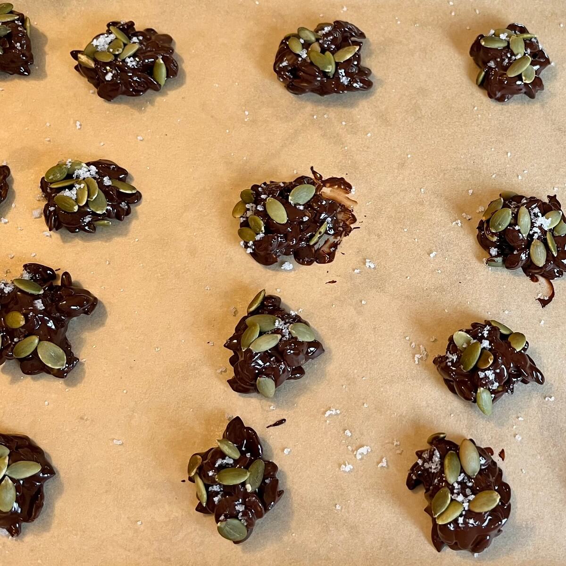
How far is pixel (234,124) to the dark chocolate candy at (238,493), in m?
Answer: 0.135
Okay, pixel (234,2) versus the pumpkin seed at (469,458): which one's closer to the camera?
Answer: pumpkin seed at (469,458)
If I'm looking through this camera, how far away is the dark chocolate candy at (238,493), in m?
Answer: 0.313
